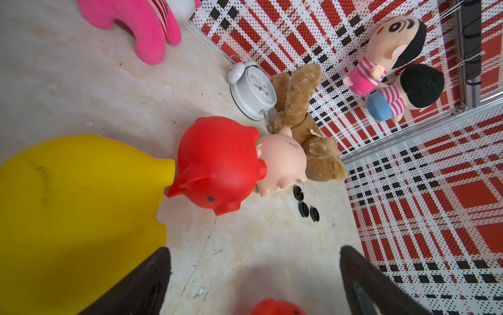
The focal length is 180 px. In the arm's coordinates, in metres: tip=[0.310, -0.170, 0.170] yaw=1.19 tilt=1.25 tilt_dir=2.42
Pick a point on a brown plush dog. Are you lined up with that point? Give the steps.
Brown plush dog: at (302, 108)
Going straight down, the gripper lands at: (149, 276)
Error right in the image ≈ 0.195 m
Error up in the image ≈ 0.311 m
Image right, in the arm's axes = (cos(yaw), sin(yaw)) = (cos(1.19), sin(1.19)) = (0.372, 0.928)
Image up, in the arm's axes = (-sin(yaw), cos(yaw)) = (-0.928, 0.372)
Move = error right * image right + error up * image up = 0.195 * (0.372, 0.928) + 0.311 * (-0.928, 0.372) = (-0.216, 0.297) m
New position = tip + move = (0.310, -0.170) + (-0.216, 0.297) = (0.094, 0.127) m
Distance to move = sqrt((-0.216)^2 + 0.297^2) = 0.367 m
Lined up (within 0.02 m)? 0.367 >= 0.02, so no
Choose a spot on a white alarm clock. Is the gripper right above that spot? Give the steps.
White alarm clock: at (257, 88)
Going straight down, the gripper lands at: (149, 276)
Error right in the image ≈ 0.104 m
Error up in the image ≈ 0.350 m
Image right, in the arm's axes = (cos(yaw), sin(yaw)) = (cos(1.19), sin(1.19)) = (0.372, 0.928)
Image up, in the arm's axes = (-sin(yaw), cos(yaw)) = (-0.928, 0.372)
Move = error right * image right + error up * image up = 0.104 * (0.372, 0.928) + 0.350 * (-0.928, 0.372) = (-0.286, 0.227) m
New position = tip + move = (0.310, -0.170) + (-0.286, 0.227) = (0.024, 0.057) m
Distance to move = sqrt((-0.286)^2 + 0.227^2) = 0.365 m
Lined up (within 0.02 m)? 0.365 >= 0.02, so no
